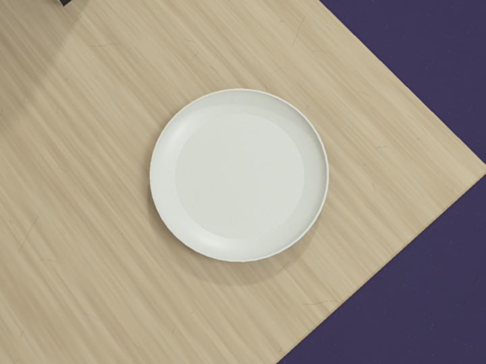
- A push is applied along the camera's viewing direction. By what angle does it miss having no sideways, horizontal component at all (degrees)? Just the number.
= 13
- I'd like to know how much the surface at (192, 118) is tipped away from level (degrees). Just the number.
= 28
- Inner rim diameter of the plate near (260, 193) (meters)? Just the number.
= 0.130
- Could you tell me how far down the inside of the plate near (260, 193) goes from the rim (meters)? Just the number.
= 0.011
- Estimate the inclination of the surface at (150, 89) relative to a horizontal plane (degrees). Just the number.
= 0
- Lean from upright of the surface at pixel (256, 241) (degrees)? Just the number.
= 69
